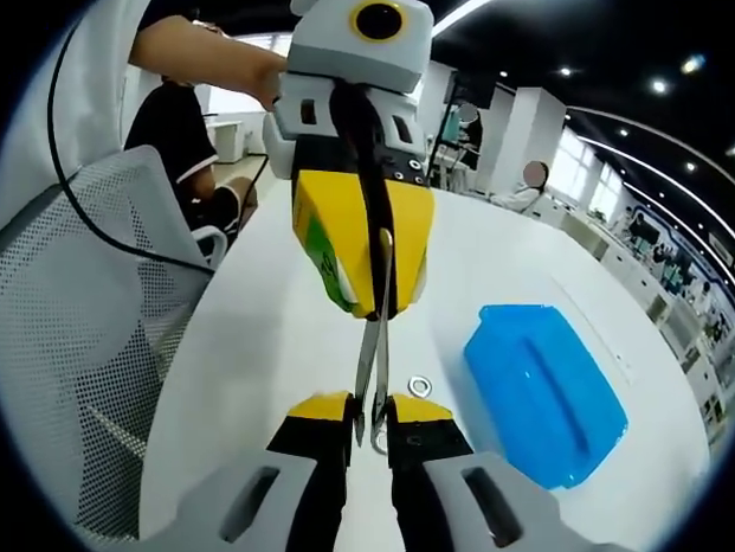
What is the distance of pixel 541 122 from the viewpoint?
8.799 ft

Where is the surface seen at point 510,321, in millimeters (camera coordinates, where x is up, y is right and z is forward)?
(-44, 139, 212)

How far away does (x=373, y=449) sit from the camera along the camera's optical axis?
133 millimetres

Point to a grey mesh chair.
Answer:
(88, 325)

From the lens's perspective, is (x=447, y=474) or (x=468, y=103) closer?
(x=447, y=474)

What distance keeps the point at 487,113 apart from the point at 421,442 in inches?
189.26

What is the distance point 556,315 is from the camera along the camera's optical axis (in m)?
0.214

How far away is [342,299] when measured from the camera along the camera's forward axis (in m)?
0.075

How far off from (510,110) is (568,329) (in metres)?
4.918

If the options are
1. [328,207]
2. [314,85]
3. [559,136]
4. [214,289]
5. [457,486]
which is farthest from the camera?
[559,136]

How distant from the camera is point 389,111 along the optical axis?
0.112 meters

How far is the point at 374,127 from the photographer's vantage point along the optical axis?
0.350 feet

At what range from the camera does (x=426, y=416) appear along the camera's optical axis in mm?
81

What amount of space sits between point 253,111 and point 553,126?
16.417ft

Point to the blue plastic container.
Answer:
[542, 396]

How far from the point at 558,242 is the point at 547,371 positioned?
70.6 centimetres

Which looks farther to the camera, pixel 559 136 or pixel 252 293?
pixel 559 136

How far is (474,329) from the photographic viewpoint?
248 mm

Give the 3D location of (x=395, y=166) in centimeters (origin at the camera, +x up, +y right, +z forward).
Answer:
(4.5, 1.1, 9.6)
